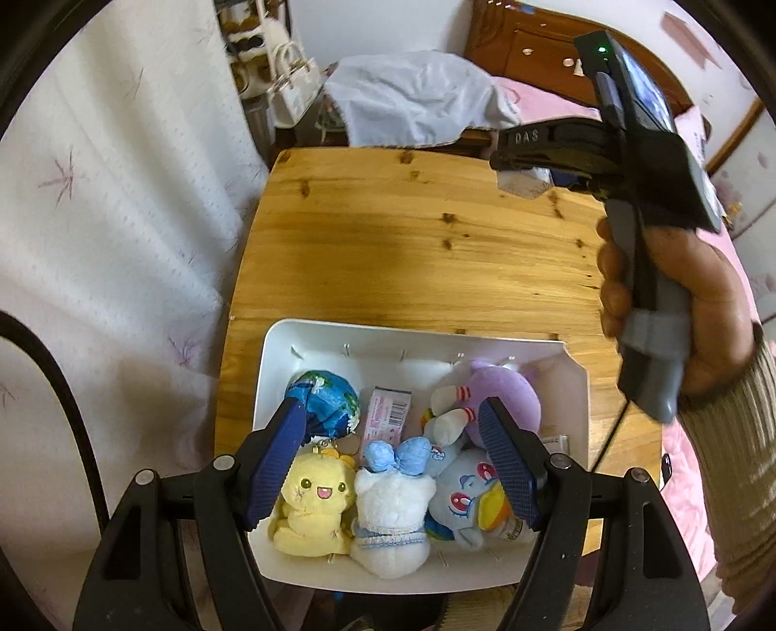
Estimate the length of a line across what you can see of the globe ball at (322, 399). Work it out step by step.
Physical size: about 7.1 cm
Opposite edges: (310, 369), (339, 438)
Size in the image = sqrt((339 - 310)^2 + (438 - 369)^2) = 75 px
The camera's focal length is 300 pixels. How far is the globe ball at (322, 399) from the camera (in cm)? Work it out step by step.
Distance = focal length * physical size / size in the image = 300 * 7.1 / 75 = 28.4 cm
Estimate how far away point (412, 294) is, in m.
0.329
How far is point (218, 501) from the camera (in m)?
0.062
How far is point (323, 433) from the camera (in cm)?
26.5
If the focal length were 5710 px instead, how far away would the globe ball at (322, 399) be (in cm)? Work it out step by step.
Distance = focal length * physical size / size in the image = 5710 * 7.1 / 75 = 540.5 cm
